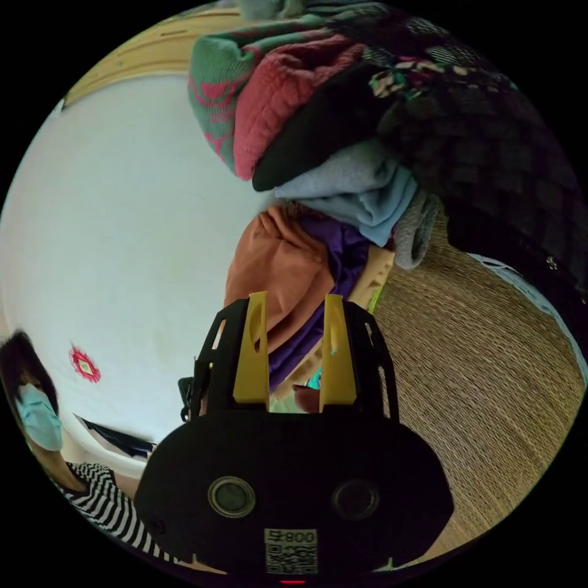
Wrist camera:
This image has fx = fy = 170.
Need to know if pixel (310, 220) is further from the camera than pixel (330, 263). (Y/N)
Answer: Y.
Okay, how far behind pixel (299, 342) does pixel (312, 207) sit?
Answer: About 4.6 cm.
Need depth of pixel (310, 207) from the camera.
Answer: About 28.8 cm.
